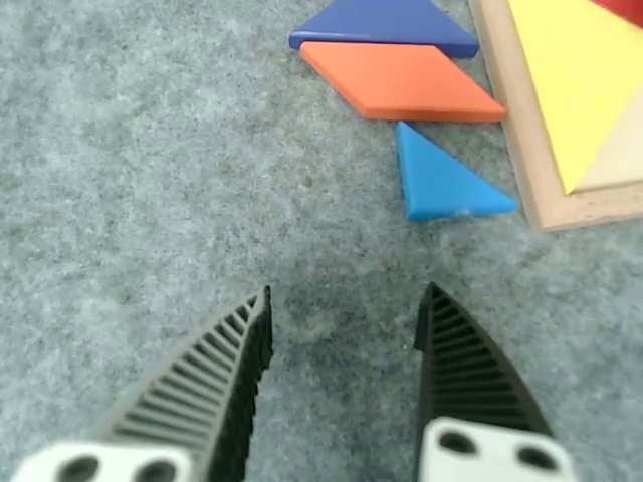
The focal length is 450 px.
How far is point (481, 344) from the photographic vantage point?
0.10 meters

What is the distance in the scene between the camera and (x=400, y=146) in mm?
153

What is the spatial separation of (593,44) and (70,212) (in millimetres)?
190

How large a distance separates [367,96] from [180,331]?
0.10 meters

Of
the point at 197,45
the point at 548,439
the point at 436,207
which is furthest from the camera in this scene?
the point at 197,45

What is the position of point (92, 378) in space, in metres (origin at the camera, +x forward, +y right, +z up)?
(0.145, -0.072, -0.042)

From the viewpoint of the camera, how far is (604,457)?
0.447ft

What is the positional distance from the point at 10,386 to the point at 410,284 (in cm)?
13.3

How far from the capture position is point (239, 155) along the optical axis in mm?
161

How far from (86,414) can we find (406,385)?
10.0 cm

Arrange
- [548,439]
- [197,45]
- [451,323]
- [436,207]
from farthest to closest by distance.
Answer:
[197,45]
[436,207]
[451,323]
[548,439]

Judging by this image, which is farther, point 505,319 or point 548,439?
point 505,319

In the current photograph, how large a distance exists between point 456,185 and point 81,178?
0.13 meters

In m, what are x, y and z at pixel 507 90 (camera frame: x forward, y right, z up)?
(0.156, 0.064, 0.053)

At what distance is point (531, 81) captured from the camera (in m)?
0.16

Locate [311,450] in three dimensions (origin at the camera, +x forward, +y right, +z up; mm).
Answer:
(138, -3, -63)

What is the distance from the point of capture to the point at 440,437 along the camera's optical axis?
74 millimetres

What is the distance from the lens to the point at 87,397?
0.14 meters

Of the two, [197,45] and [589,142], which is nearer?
[589,142]

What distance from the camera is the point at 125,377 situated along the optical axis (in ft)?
0.47

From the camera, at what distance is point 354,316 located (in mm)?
147

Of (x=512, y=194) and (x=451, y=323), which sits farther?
(x=512, y=194)

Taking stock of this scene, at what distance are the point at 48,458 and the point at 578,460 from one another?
14.0 cm
